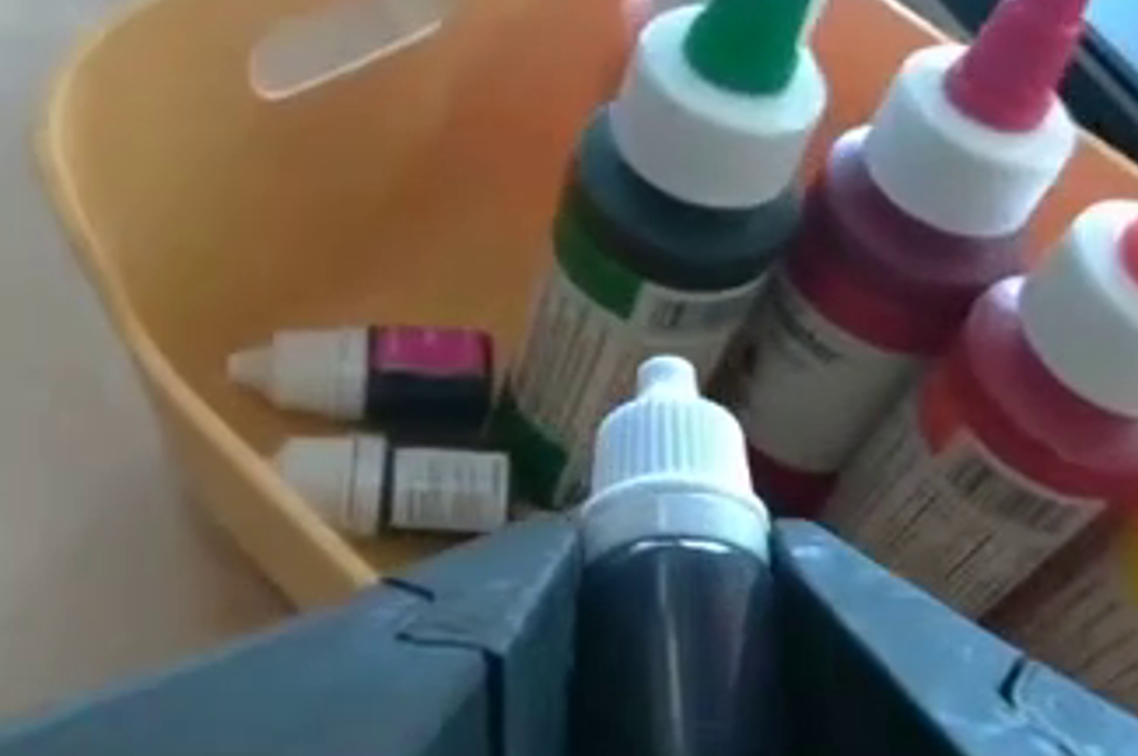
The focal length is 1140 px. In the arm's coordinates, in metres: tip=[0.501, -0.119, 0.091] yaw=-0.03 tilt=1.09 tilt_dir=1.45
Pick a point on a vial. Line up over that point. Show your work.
Vial: at (667, 610)
Going straight down, the gripper lands at: (681, 566)
Error right in the image ~ -0.005 m
Error up in the image ~ -0.011 m
Image right, in the arm's axes = (cos(yaw), sin(yaw)) = (cos(-0.03), sin(-0.03)) = (1.000, -0.030)
Image up, in the arm's axes = (-sin(yaw), cos(yaw)) = (0.030, 1.000)
Move = error right * image right + error up * image up = -0.005 * (1.000, -0.030) + (-0.011) * (0.030, 1.000) = (-0.005, -0.011) m
Target = tip + move = (0.501, -0.119) + (-0.005, -0.011) = (0.496, -0.130) m
Distance to move = sqrt((-0.005)**2 + (-0.011)**2) = 0.012 m
Lined up before the move (within 0.02 m)? 0.012 < 0.02, so yes
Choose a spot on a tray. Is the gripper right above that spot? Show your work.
Tray: at (190, 124)
Going straight down, the gripper lands at: (681, 566)
Error right in the image ~ -0.067 m
Error up in the image ~ 0.087 m
Image right, in the arm's axes = (cos(yaw), sin(yaw)) = (cos(-0.03), sin(-0.03)) = (1.000, -0.030)
Image up, in the arm's axes = (-sin(yaw), cos(yaw)) = (0.030, 1.000)
Move = error right * image right + error up * image up = -0.067 * (1.000, -0.030) + 0.087 * (0.030, 1.000) = (-0.064, 0.089) m
Target = tip + move = (0.501, -0.119) + (-0.064, 0.089) = (0.437, -0.030) m
Distance to move = sqrt((-0.064)**2 + 0.089**2) = 0.110 m
Lined up (within 0.02 m)? 0.110 >= 0.02, so no
